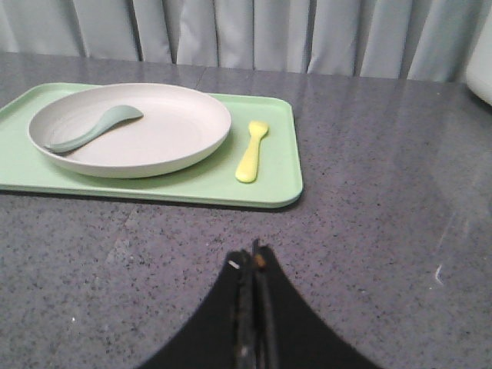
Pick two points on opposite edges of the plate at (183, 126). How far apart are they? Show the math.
Actual size ≈ 21.4 cm
Edges: (28, 135), (230, 125)
Size in the image = √((230 - 28)² + (135 - 125)²) = 202 px
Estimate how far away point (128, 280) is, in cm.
28.1
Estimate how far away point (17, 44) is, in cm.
73.7
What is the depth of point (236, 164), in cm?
42.4
